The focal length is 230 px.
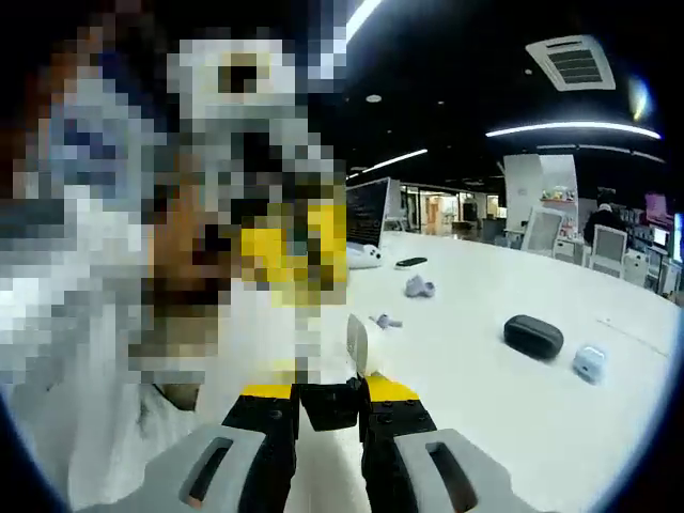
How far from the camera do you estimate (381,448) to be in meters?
0.051

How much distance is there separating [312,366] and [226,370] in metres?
0.098

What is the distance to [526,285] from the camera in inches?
15.12

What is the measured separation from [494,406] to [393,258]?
63.3cm

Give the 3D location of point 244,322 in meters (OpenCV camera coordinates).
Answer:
(-0.140, 0.082, 0.330)

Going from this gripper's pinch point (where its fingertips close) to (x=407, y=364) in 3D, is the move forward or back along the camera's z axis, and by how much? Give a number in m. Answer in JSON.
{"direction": "forward", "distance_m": 0.085}

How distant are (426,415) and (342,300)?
0.337 m

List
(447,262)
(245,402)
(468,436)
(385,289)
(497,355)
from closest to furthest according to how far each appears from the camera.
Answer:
(245,402) → (468,436) → (497,355) → (385,289) → (447,262)

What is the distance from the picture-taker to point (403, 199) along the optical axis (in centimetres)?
494.0

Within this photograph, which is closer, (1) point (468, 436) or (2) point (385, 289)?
(1) point (468, 436)

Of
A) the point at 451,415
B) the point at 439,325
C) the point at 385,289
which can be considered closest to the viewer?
the point at 451,415

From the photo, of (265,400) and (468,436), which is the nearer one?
(265,400)

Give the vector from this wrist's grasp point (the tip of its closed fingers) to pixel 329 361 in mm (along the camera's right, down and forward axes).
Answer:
(-15, 44, 103)

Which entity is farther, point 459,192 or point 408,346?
point 459,192

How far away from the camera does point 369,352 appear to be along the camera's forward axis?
0.303 ft

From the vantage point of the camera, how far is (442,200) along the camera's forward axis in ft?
15.753

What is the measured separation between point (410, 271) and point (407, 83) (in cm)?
287.9

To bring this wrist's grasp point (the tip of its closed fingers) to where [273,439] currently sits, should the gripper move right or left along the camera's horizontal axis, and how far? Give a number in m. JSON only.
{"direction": "left", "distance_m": 0.030}

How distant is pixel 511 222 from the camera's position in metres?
3.745

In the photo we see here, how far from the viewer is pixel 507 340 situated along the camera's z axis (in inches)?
8.46

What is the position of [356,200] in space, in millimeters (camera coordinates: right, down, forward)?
(88, -266, 826)

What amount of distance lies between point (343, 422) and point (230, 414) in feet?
0.181

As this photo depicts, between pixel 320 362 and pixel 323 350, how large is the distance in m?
0.026

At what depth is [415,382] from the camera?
0.186 m

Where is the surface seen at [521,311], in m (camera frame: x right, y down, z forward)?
(0.319, 0.070, 0.280)

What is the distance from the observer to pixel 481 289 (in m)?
0.400

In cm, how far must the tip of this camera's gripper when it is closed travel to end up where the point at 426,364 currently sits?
12.7
